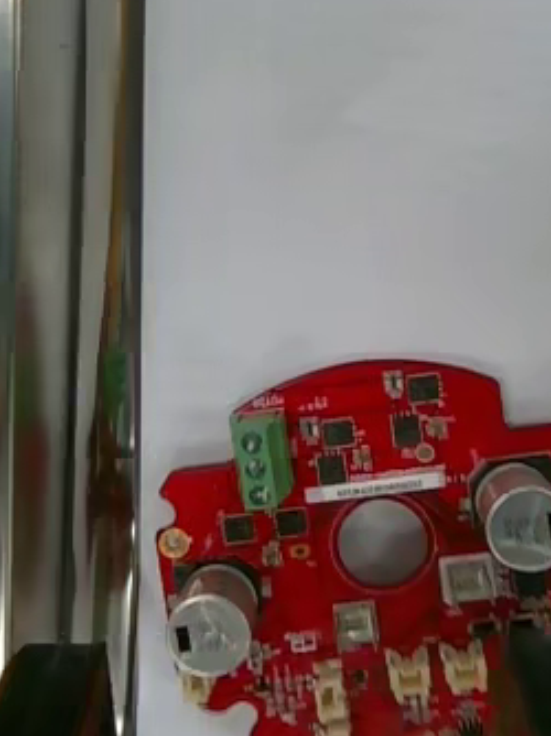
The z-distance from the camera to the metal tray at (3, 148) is 137 millimeters.
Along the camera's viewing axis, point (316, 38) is 152 millimeters out.
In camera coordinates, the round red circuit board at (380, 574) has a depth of 181 millimeters.
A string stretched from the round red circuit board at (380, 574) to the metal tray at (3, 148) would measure 109 millimeters.
